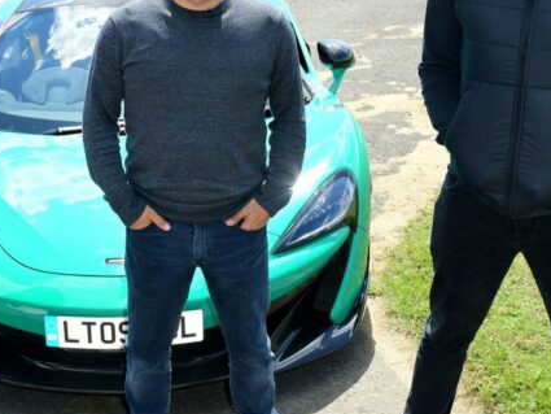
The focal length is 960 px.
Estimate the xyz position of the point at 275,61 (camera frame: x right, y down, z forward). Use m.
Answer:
(0.00, -0.41, 2.71)

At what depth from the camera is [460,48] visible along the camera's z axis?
2714 mm

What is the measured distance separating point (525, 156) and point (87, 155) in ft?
3.95

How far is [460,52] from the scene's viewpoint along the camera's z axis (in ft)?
8.92

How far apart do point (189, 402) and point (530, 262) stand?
4.99ft

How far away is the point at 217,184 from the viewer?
2.73m

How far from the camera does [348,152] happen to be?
3.98 metres

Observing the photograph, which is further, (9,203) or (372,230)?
(372,230)

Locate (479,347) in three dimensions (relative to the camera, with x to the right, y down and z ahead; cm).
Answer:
(81, 56, 395)

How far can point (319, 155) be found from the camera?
3917 mm

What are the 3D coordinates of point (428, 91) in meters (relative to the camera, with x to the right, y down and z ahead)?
(0.44, -0.34, 2.81)

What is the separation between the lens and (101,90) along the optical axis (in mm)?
2673

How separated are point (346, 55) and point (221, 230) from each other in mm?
2089

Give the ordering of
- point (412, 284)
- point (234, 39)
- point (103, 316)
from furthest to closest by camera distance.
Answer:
point (412, 284) → point (103, 316) → point (234, 39)

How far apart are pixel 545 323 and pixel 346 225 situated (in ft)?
3.49

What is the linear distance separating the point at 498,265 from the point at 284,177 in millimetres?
645

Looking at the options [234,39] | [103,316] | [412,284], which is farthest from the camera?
[412,284]

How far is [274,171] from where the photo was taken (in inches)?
110

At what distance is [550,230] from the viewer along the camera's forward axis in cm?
259

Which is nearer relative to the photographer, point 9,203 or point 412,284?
point 9,203

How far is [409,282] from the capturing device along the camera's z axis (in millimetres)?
4544

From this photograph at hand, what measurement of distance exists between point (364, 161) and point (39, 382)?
1625 mm

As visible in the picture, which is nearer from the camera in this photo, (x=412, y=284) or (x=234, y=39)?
(x=234, y=39)
